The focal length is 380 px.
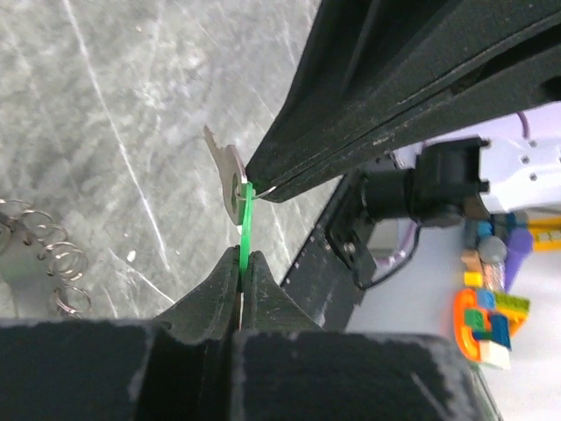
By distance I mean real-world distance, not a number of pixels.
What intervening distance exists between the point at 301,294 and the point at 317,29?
31.2 centimetres

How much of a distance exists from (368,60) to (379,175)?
0.386 m

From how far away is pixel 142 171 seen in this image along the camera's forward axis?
0.902 feet

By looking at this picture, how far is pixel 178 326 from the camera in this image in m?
0.074

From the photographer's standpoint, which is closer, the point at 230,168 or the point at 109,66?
the point at 230,168

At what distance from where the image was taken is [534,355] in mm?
1182

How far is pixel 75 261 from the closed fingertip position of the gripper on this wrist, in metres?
0.148

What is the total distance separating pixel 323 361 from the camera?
0.032m

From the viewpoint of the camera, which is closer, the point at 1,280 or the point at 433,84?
the point at 433,84

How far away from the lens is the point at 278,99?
0.396 meters

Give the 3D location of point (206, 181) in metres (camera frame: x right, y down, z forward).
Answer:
(-0.063, -0.025, 0.318)

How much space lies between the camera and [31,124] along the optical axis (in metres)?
0.224

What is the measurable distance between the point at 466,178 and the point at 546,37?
318 mm

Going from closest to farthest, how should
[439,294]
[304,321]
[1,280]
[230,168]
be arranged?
[304,321] → [230,168] → [1,280] → [439,294]

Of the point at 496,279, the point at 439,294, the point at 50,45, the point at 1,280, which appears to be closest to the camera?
the point at 1,280

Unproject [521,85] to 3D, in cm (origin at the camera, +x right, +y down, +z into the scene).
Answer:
(5.7, -3.0, 9.2)

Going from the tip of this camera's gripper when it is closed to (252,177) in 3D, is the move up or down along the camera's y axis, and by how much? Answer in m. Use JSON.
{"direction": "up", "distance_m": 0.028}

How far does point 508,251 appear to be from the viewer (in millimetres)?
764

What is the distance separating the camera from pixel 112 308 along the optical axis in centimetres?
25.1

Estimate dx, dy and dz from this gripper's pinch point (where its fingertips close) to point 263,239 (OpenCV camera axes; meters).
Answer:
(-0.003, 0.010, 0.215)

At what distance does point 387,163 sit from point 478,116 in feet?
1.479

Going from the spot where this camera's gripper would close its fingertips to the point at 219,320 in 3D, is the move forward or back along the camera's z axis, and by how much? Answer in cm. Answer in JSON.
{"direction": "back", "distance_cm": 7.0}

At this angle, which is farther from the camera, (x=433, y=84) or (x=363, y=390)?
(x=433, y=84)

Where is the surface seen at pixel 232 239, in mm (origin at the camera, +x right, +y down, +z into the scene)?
(-43, 25, 335)

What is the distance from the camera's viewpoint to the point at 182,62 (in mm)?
309

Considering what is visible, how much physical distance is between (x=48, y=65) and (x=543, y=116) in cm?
67.9

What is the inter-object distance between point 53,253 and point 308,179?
19.1 cm
